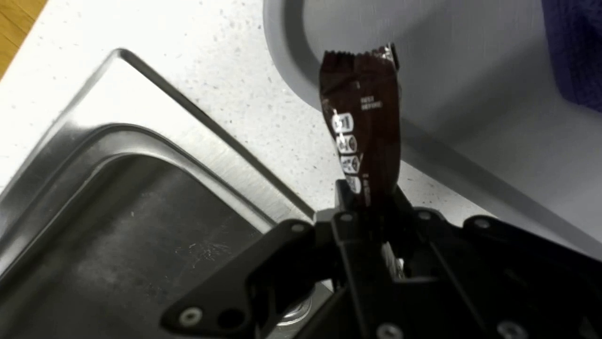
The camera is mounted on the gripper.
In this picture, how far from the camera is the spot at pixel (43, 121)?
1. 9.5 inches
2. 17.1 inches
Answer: 1.
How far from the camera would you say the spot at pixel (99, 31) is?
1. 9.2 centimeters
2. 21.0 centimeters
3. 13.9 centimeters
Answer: 2.
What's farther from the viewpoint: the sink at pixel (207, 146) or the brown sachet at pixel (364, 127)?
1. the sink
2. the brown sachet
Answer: 1.
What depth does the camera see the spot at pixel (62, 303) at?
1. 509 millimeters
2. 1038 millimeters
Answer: 1.
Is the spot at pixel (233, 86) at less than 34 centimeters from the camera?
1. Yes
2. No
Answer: 1.
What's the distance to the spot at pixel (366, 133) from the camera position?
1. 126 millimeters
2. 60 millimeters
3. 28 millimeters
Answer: 1.
